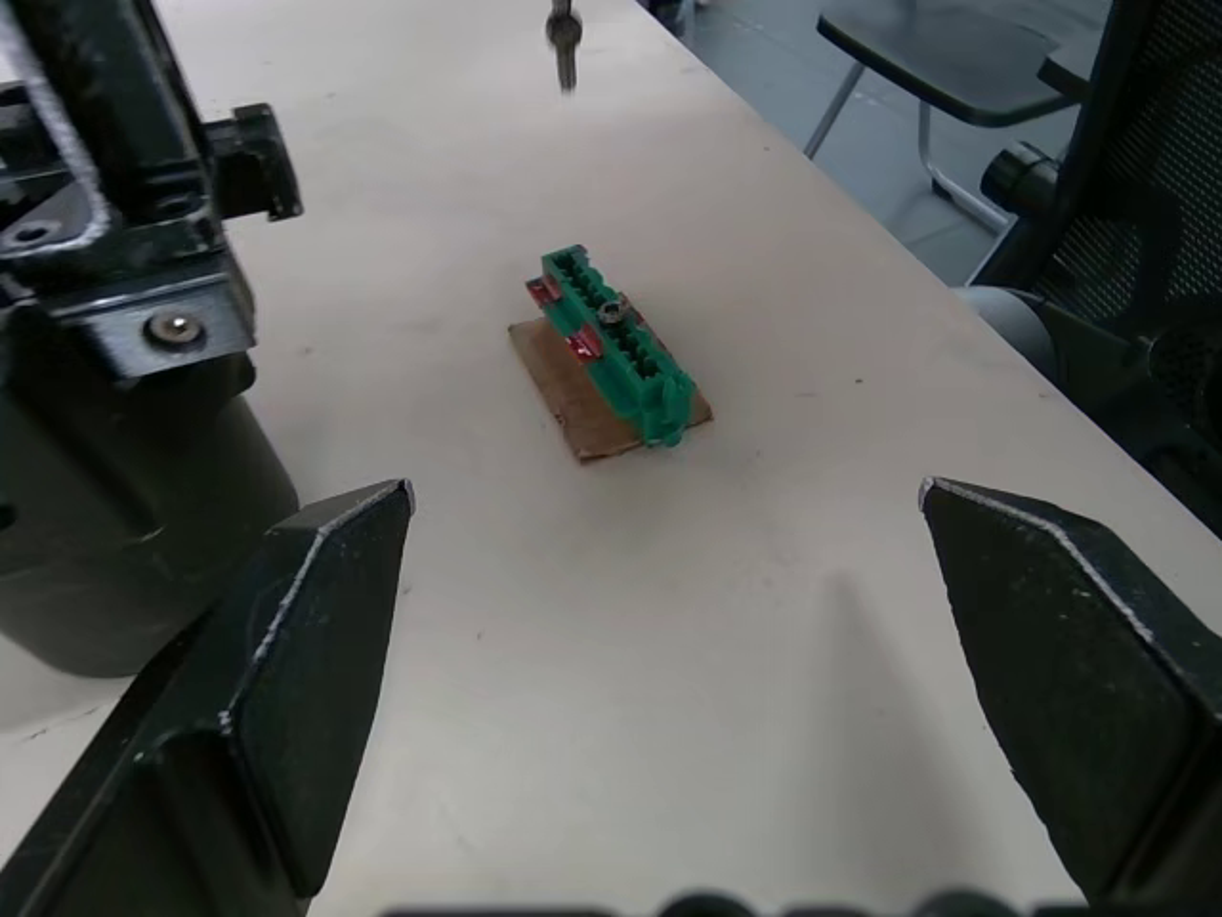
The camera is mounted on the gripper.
1. In terms of distance to the camera, which is greater: the brown card or the small silver screw @ [172, 329]?
The brown card.
2. How distant is the green block @ [638, 377] from the small silver screw @ [172, 329] (inches)? A rough figure will do.
Around 3 in.
